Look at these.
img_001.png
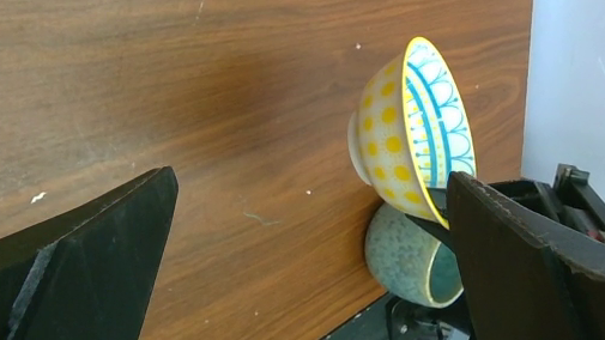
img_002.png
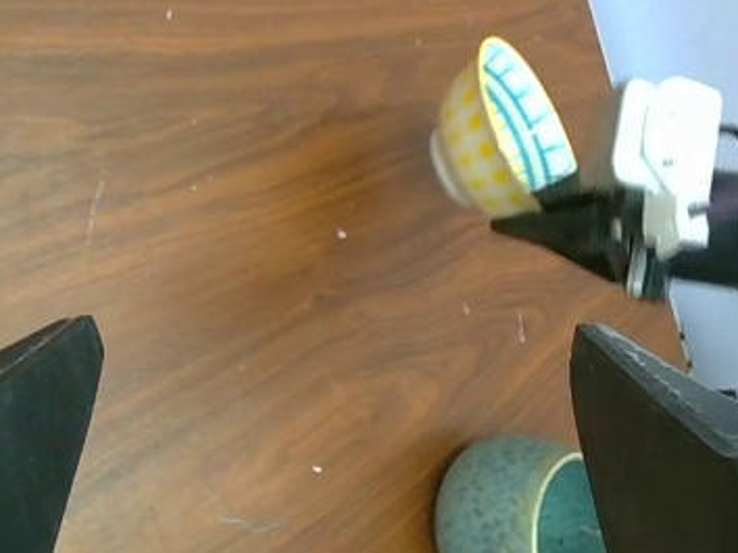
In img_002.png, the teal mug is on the right.
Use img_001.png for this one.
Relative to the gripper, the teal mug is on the right.
